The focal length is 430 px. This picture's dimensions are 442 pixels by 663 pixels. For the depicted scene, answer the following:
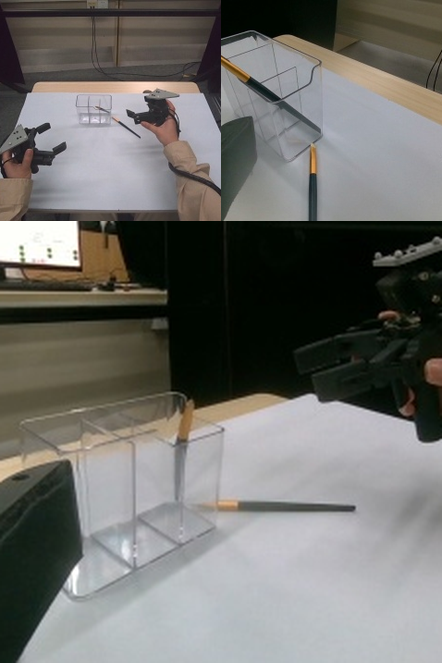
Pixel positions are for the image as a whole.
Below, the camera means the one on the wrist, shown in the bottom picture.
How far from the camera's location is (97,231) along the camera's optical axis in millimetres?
3423

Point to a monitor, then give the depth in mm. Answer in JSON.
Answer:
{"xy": [10, 236], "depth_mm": 1603}

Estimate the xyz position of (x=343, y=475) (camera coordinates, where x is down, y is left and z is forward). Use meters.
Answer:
(0.036, -0.131, 0.452)

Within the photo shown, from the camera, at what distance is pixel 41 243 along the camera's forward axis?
1.685 metres

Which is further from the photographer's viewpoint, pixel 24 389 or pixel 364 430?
pixel 24 389

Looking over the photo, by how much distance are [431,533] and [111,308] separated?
110.8 cm

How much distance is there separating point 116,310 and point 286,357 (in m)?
0.657

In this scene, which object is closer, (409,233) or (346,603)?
(346,603)

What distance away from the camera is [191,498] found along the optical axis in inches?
12.21

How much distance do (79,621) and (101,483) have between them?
8.2cm

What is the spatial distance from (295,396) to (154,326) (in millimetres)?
737

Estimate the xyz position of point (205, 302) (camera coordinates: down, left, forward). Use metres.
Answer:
(-0.492, 0.053, 1.513)

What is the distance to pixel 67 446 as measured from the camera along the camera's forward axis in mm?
280

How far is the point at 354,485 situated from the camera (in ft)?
1.413

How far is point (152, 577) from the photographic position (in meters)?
0.289

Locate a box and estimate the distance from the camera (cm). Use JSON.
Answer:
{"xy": [111, 504], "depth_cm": 25.7}

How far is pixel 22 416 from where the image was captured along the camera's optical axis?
1574 mm

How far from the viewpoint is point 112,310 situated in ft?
4.068

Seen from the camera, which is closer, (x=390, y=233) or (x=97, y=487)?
(x=97, y=487)
